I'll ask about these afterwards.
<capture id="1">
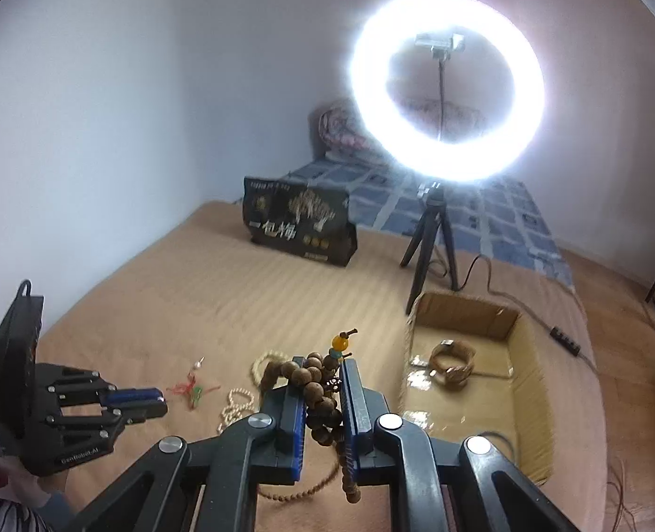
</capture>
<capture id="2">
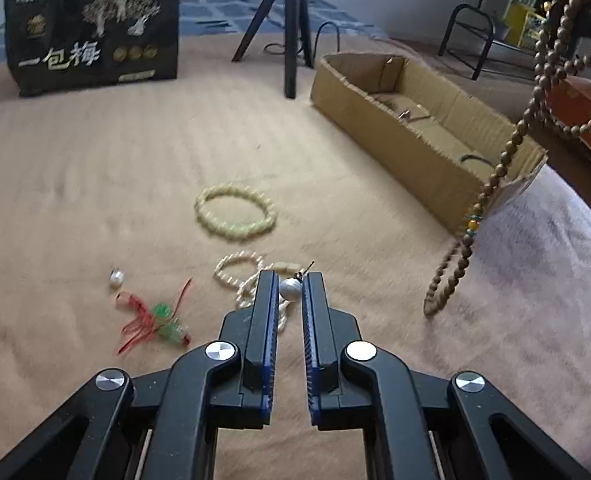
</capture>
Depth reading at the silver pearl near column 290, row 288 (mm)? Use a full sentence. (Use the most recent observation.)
Relative to the camera, the silver pearl near column 290, row 288 sits at a depth of 230 millimetres.

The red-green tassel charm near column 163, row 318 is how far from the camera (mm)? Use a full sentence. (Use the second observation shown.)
The camera sees the red-green tassel charm near column 163, row 318 at a depth of 209 millimetres.

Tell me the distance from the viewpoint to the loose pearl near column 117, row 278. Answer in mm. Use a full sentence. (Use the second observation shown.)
The distance between the lens and the loose pearl near column 117, row 278 is 217 millimetres.

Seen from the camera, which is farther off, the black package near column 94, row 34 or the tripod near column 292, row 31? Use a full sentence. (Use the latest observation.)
Comparing the tripod near column 292, row 31 and the black package near column 94, row 34, the more distant object is the tripod.

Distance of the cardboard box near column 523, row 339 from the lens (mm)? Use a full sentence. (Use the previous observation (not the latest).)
The distance between the lens and the cardboard box near column 523, row 339 is 323 millimetres.

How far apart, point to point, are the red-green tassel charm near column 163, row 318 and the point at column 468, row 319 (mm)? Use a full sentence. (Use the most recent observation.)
The Euclidean distance from the red-green tassel charm near column 163, row 318 to the point at column 468, row 319 measures 220 millimetres.

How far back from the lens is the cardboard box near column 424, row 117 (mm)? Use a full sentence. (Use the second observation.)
The cardboard box near column 424, row 117 lies at roughly 443 millimetres from the camera.

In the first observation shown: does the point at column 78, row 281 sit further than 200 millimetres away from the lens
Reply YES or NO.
YES

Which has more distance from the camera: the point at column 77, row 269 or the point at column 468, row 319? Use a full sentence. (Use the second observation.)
Of the point at column 468, row 319 and the point at column 77, row 269, the one farther from the camera is the point at column 468, row 319.

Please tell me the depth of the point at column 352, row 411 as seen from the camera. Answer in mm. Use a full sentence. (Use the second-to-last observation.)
In camera coordinates, the point at column 352, row 411 has a depth of 82 millimetres.

